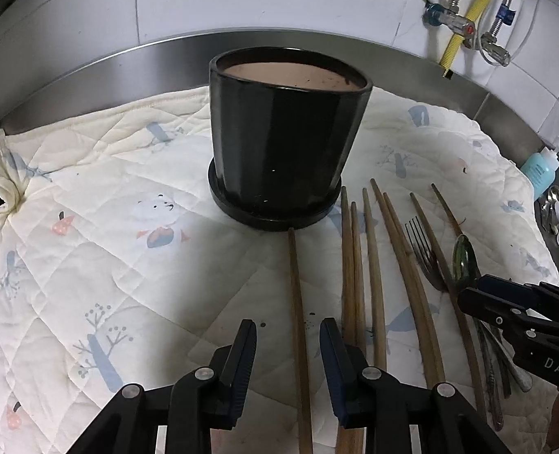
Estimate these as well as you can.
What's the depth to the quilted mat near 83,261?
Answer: The camera is separated from the quilted mat near 83,261 by 15.5 centimetres.
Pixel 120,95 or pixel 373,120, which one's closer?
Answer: Between pixel 373,120 and pixel 120,95, the one more in the foreground is pixel 120,95.
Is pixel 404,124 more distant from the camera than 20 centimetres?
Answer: Yes
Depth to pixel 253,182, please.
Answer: Pixel 253,182 has a depth from the camera of 16.2 centimetres.
